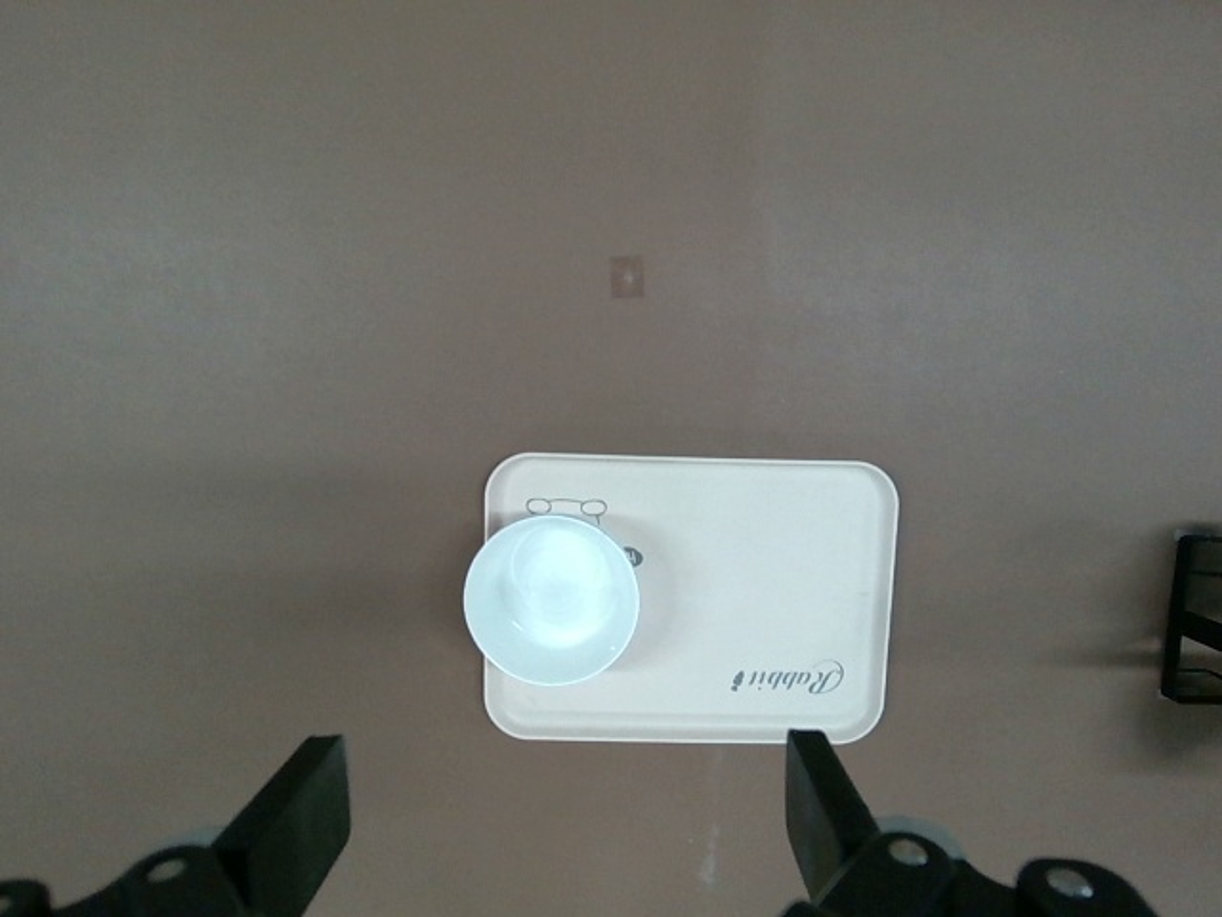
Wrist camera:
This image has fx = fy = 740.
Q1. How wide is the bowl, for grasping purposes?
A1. 11.9 cm

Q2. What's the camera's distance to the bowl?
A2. 54.4 cm

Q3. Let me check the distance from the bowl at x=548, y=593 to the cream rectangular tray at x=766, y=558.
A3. 16.5 cm

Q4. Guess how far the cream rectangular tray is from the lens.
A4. 55.9 cm

